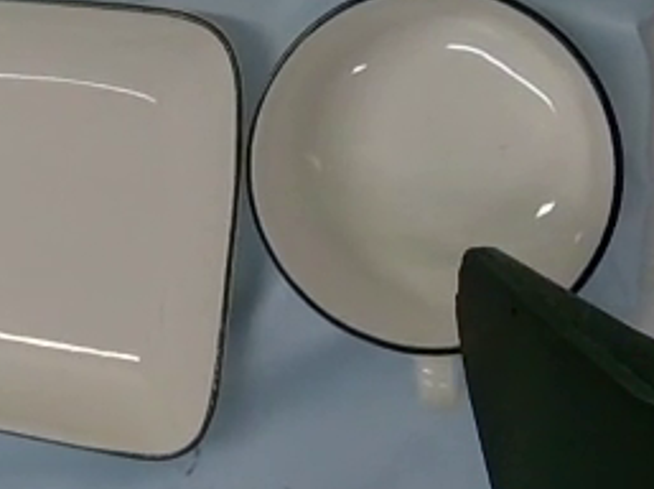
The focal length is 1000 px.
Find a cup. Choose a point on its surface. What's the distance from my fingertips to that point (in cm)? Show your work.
Where the fingertips would meet: at (166, 266), depth ≈ 14.9 cm
Cup: at (433, 126), depth ≈ 31.4 cm
Ahead = object depth − fingertip depth = 31.4 − 14.9 = 16.5 cm
Right of the fingertips ≈ 7.7 cm
Down from the fingertips ≈ -2.3 cm
Total distance = √(ahead² + right² + down²) = √(16.5² + 7.7² + (-2.3)²) = 18.4 cm
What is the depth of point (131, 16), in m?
0.33
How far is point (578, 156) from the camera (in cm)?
28.7
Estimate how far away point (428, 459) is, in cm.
33.7
